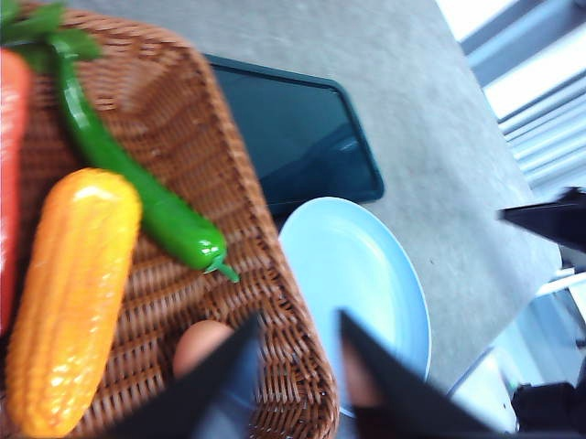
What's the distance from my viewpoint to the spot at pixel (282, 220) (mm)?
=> 383
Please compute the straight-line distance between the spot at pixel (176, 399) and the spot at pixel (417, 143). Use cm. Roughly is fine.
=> 61
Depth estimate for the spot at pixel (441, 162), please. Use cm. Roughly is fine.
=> 67
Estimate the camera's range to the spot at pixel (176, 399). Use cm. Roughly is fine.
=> 8
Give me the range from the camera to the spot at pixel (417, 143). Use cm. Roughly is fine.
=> 64
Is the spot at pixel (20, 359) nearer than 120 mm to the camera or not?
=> No
